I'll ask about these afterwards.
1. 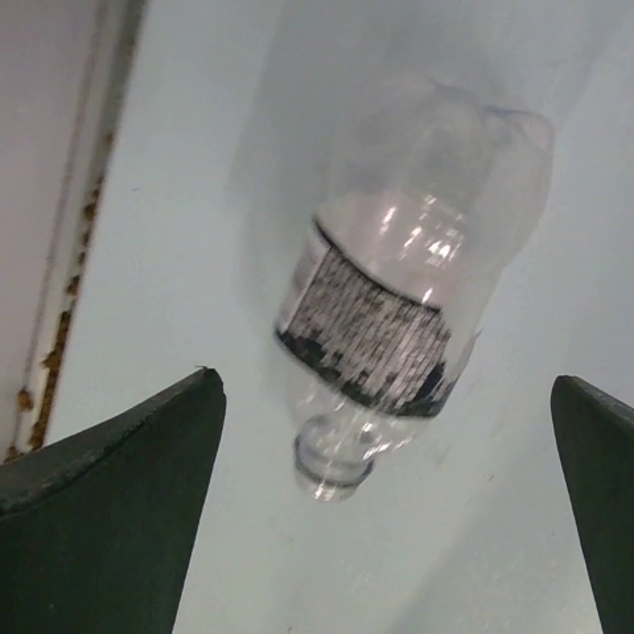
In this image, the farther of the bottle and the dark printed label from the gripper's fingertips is the bottle.
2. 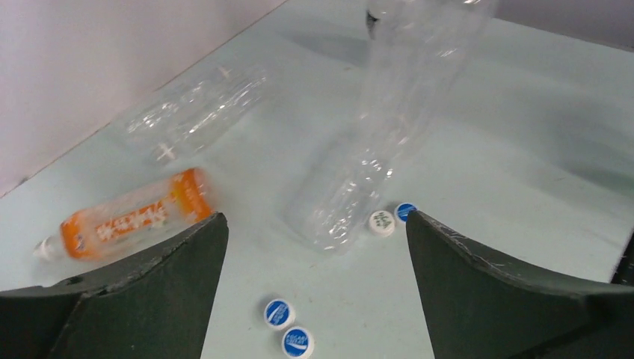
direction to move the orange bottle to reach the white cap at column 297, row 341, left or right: right
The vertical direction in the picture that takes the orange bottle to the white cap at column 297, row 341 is down.
